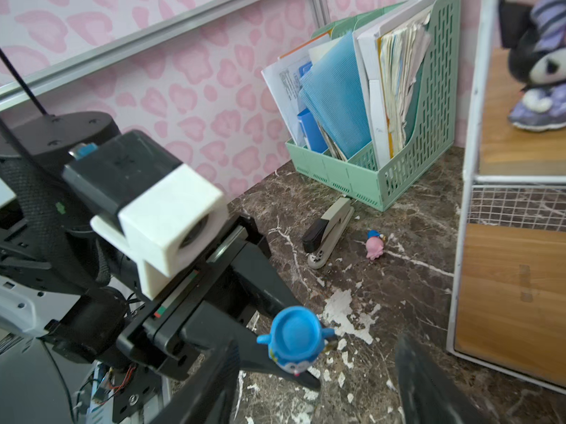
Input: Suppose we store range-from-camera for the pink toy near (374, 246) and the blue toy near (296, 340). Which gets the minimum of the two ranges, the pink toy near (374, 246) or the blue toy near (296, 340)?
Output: the blue toy
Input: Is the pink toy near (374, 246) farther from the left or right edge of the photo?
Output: left
